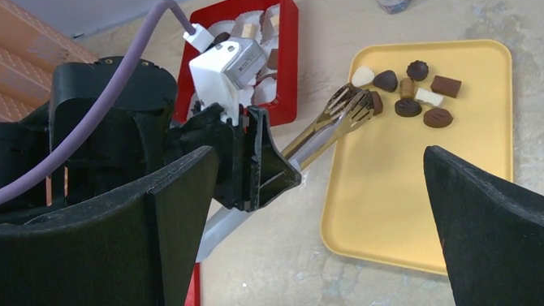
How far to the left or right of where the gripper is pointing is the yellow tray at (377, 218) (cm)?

7.0 centimetres to the right

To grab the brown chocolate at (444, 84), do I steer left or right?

right

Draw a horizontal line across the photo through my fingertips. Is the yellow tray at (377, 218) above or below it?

below

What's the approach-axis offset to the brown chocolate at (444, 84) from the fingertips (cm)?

24.2 centimetres

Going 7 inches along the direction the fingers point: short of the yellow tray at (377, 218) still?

no

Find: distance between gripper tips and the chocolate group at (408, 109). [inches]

13.5 inches

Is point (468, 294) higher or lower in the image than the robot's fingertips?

lower

